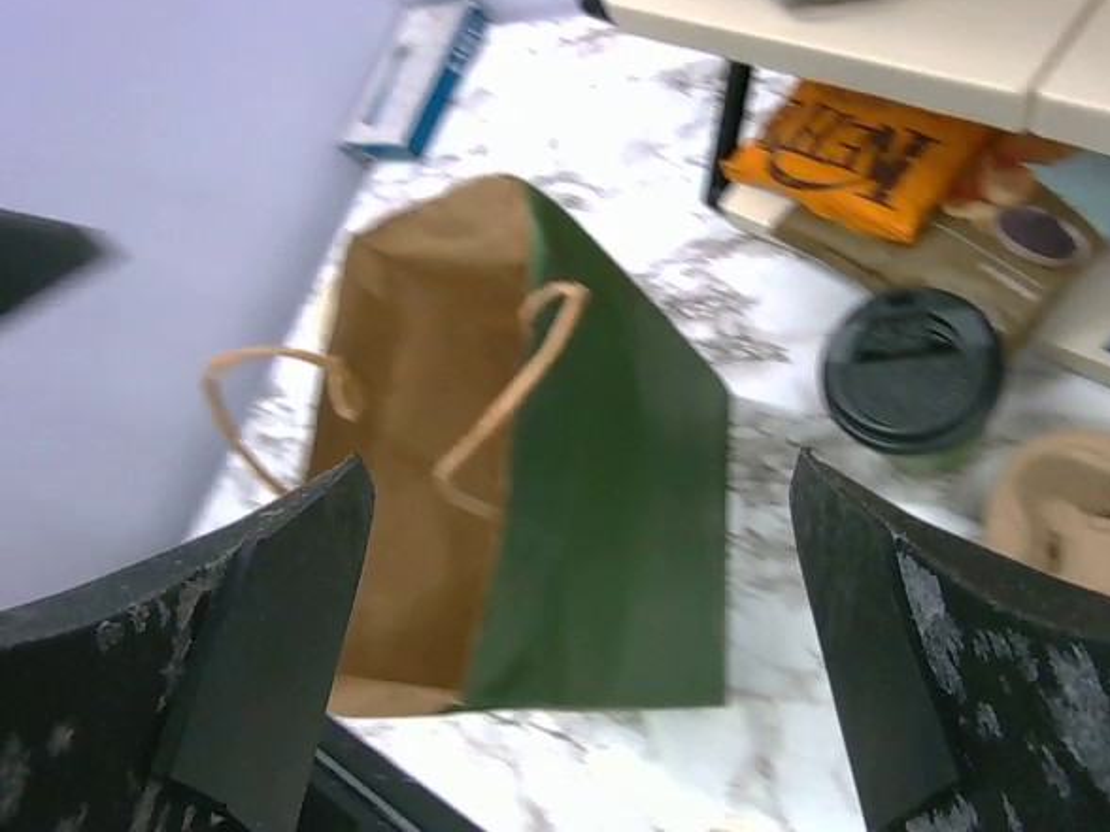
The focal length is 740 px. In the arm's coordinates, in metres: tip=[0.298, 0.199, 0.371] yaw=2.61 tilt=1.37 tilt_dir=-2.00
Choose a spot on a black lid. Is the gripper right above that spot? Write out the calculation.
Black lid: pixel (912, 365)
Going straight down, the gripper lands at: (886, 658)
Error right in the image ≈ 0.054 m
Error up in the image ≈ 0.122 m
Image right, in the arm's axes = (cos(yaw), sin(yaw)) = (cos(2.61), sin(2.61)) = (-0.862, 0.507)
Image up, in the arm's axes = (-sin(yaw), cos(yaw)) = (-0.507, -0.862)
Move = error right * image right + error up * image up = 0.054 * (-0.862, 0.507) + 0.122 * (-0.507, -0.862) = (-0.108, -0.078) m
Target = tip + move = (0.298, 0.199) + (-0.108, -0.078) = (0.190, 0.121) m
Distance to move = sqrt((-0.108)^2 + (-0.078)^2) = 0.133 m
Lined up (within 0.02 m)? 0.133 >= 0.02, so no
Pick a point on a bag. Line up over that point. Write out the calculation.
Bag: pixel (548, 557)
Going straight down, the gripper lands at: (886, 658)
Error right in the image ≈ -0.087 m
Error up in the image ≈ 0.022 m
Image right, in the arm's axes = (cos(yaw), sin(yaw)) = (cos(2.61), sin(2.61)) = (-0.862, 0.507)
Image up, in the arm's axes = (-sin(yaw), cos(yaw)) = (-0.507, -0.862)
Move = error right * image right + error up * image up = -0.087 * (-0.862, 0.507) + 0.022 * (-0.507, -0.862) = (0.064, -0.063) m
Target = tip + move = (0.298, 0.199) + (0.064, -0.063) = (0.362, 0.136) m
Distance to move = sqrt(0.064^2 + (-0.063)^2) = 0.090 m
Lined up before the move (within 0.02 m)? 0.090 >= 0.02, so no
